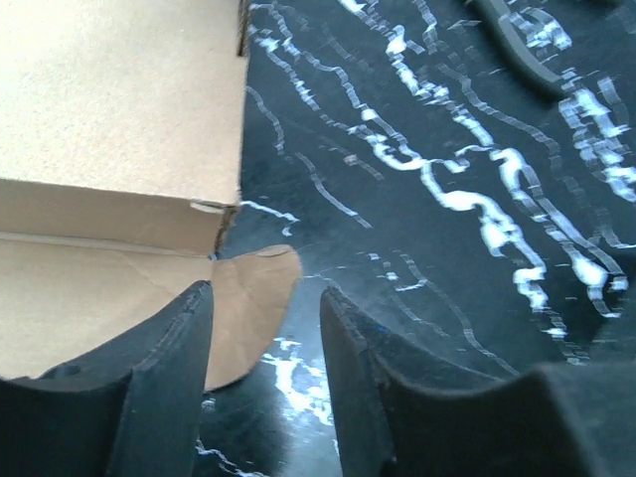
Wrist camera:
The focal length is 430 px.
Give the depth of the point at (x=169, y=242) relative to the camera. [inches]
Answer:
Around 7.0 inches.
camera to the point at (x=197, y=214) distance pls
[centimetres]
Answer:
It's about 14.8 centimetres away.
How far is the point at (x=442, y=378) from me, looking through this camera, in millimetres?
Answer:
Around 72 millimetres.
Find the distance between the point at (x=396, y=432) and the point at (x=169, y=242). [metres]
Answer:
Approximately 0.138 metres.
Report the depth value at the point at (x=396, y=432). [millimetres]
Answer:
The depth is 64 millimetres.
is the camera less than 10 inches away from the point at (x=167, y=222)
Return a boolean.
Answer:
true
